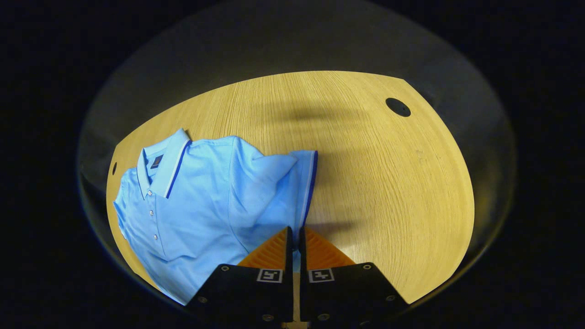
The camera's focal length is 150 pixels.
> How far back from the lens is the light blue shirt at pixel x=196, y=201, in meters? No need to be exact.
0.15 m
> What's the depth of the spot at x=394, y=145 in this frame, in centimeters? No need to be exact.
17 cm
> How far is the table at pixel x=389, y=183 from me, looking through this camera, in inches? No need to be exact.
6 in
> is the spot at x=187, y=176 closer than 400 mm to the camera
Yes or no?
Yes
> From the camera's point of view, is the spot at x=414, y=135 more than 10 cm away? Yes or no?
Yes
